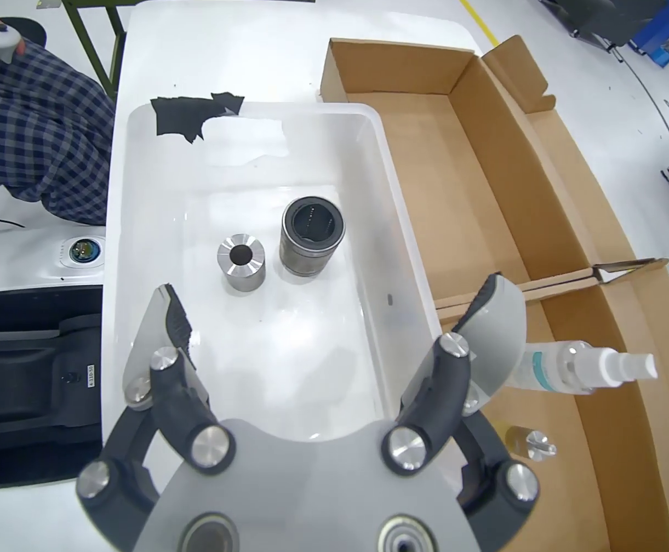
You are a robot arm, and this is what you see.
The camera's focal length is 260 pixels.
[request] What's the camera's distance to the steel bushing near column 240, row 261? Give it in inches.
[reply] 8.5 in.
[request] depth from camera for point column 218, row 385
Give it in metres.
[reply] 0.220 m.
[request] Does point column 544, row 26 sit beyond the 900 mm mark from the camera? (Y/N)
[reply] Y.
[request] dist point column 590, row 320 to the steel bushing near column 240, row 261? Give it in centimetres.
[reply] 35.2 cm.
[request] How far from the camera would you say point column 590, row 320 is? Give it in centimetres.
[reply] 26.6 cm.
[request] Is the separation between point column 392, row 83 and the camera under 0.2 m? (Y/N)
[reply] N.
